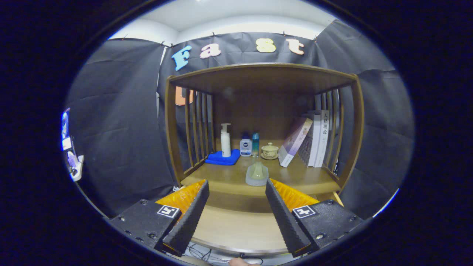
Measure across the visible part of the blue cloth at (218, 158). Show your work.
Physical size ≈ 15.8 cm
Endpoints: (206, 160), (239, 156)
Apparent size = √((239 − 206)² + (160 − 156)²) = 33 px
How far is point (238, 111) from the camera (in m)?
0.599
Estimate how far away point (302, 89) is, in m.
0.417
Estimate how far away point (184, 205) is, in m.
0.080
